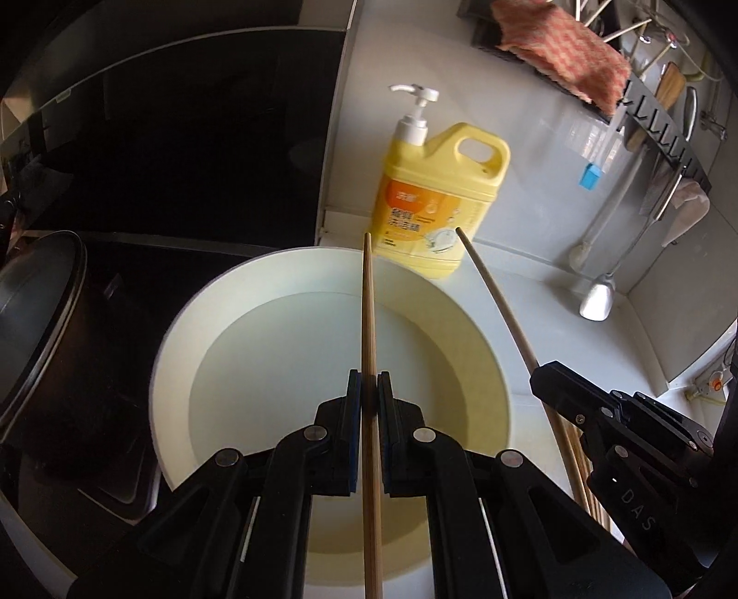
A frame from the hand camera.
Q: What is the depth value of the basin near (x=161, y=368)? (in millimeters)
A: around 167 millimeters
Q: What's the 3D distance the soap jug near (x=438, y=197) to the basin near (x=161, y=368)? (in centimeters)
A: around 31.3 centimeters
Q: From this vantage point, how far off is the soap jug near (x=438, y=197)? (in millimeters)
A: around 291 millimeters
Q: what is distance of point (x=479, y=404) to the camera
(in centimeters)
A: around 24.2 centimeters
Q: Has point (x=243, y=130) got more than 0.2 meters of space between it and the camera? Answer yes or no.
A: yes
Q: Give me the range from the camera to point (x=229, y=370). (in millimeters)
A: around 232 millimeters
